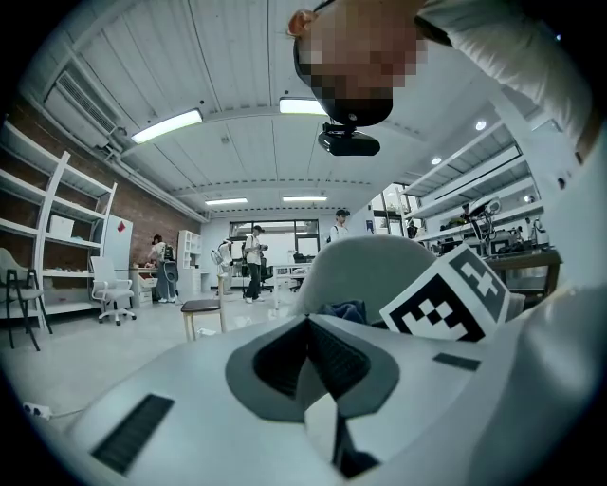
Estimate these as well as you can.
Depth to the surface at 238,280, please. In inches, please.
Looks like 192.5in.
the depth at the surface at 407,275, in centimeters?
25.7cm from the camera.
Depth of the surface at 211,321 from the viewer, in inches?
About 68.8in from the camera.
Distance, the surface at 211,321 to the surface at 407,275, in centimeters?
243.1cm or so.
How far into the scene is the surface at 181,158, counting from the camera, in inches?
Close to 83.0in.
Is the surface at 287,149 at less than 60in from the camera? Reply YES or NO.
NO
